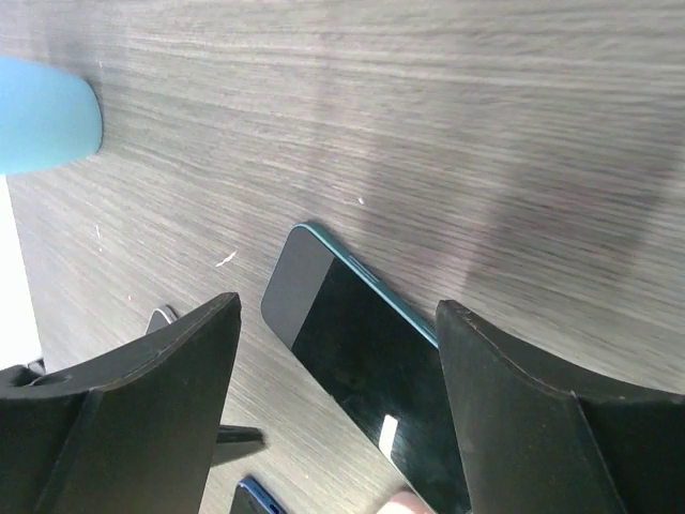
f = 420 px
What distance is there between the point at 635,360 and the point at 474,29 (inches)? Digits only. 4.7
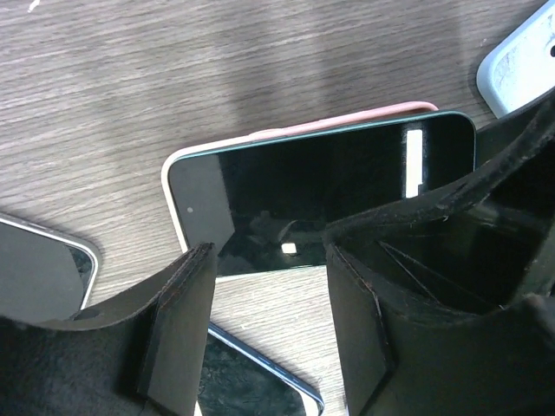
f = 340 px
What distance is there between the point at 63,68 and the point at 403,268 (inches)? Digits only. 6.9
